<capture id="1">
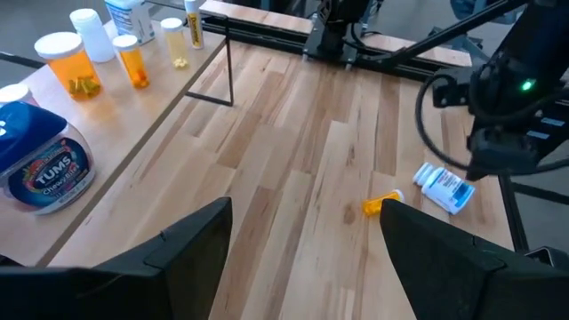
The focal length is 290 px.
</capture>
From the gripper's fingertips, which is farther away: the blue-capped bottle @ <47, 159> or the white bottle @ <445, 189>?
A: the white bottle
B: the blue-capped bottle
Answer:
A
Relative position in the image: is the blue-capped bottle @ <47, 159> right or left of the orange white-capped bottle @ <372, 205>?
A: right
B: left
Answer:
B
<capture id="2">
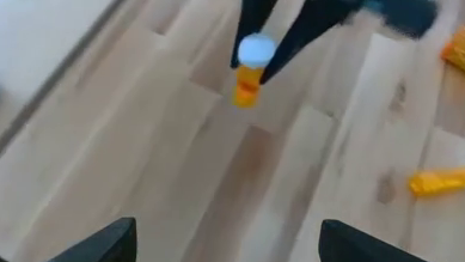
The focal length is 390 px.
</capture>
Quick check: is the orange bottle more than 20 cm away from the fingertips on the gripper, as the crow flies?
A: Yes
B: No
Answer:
A
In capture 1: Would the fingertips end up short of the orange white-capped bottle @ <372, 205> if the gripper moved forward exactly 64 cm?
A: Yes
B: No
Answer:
B
